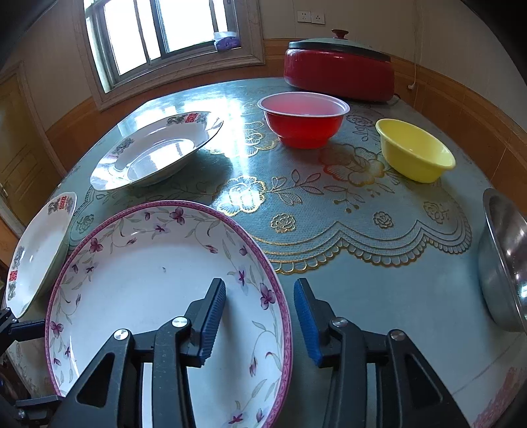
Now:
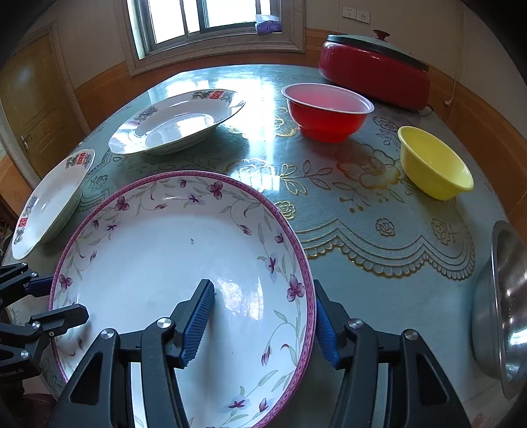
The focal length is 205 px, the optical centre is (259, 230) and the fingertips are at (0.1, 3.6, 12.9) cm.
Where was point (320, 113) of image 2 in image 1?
[298, 120]
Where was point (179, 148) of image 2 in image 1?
[163, 177]
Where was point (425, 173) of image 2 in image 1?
[408, 160]
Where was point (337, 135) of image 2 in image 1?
[318, 140]
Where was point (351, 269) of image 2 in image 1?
[361, 266]
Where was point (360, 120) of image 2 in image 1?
[338, 122]
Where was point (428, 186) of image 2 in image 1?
[413, 172]
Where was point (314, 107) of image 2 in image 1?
[291, 116]
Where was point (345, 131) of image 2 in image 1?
[325, 135]
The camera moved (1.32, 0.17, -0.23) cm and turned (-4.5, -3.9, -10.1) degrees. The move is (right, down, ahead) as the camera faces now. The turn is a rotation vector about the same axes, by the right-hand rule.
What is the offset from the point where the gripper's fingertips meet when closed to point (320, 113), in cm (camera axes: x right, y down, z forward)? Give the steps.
Match in image 1: (298, 120)
Lens distortion: too large to triangulate
Depth ≈ 18.4 cm
Right of the camera ≈ 6.5 cm
Down from the camera ≈ -12.4 cm
Offset = (right, down, depth) - fingertips = (6.5, -12.4, 18.4) - (0.1, 3.6, 12.9) = (6.4, -16.0, 5.5) cm
Would the fingertips close on that exact spot? no
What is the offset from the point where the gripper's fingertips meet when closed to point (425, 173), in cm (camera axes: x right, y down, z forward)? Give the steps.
Match in image 1: (408, 160)
Lens distortion: too large to triangulate
Depth ≈ 15.1 cm
Right of the camera ≈ 16.9 cm
Down from the camera ≈ -5.9 cm
Offset = (right, down, depth) - fingertips = (16.9, -5.9, 15.1) - (0.1, 3.6, 12.9) = (16.8, -9.5, 2.2) cm
Would the fingertips close on that exact spot? no
